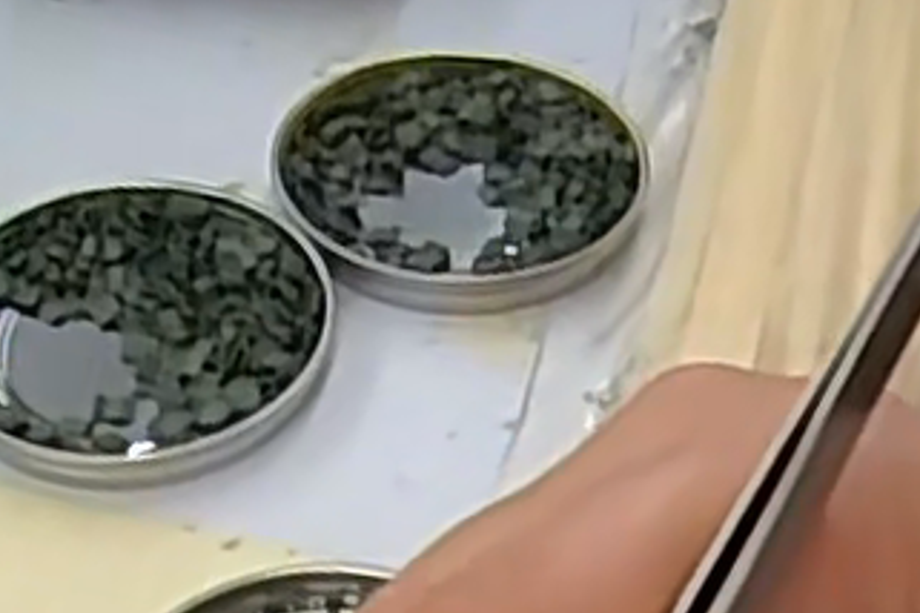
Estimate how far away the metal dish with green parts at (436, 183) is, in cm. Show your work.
Endpoints: (271, 181), (646, 181)
Physical size ≈ 8.1 cm
Size in pixels = 646 - 271 = 375 px
Focal length ≈ 1800 px
Depth = focal length · physical size / size in pixels = 1800 · 8.1 / 375 = 38.9 cm
